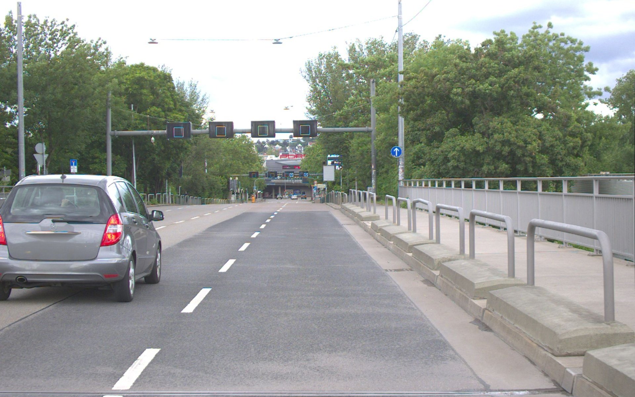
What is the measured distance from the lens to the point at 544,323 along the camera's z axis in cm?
961

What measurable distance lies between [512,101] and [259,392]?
4549 cm

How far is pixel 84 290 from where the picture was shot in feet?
42.5

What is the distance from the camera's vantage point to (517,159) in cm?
5073

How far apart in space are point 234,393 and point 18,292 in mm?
5568

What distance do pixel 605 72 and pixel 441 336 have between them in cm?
6683

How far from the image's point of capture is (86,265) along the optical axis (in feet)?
42.0

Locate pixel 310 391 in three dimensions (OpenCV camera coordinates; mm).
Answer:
(-37, 1426, 8245)

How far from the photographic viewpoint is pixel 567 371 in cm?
833

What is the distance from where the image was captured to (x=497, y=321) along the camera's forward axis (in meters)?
11.4

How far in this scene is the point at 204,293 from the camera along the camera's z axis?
15.3m

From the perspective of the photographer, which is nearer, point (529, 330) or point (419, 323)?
point (529, 330)

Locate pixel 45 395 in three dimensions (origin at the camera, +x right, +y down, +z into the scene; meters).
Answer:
(-1.92, 1.42, 8.06)

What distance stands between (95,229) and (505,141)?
37.9 m

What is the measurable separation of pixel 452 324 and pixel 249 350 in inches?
108

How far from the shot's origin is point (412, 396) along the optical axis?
319 inches

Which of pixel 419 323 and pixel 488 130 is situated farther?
pixel 488 130

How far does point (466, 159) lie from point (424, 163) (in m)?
12.8

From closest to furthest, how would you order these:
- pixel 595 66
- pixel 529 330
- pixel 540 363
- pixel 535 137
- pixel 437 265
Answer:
pixel 540 363 < pixel 529 330 < pixel 437 265 < pixel 535 137 < pixel 595 66

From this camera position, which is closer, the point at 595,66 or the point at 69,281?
the point at 69,281

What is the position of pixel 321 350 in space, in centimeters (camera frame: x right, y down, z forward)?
(6, 140, 1020)

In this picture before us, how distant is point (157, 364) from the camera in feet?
30.8

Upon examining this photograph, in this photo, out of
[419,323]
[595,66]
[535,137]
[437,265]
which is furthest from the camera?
[595,66]
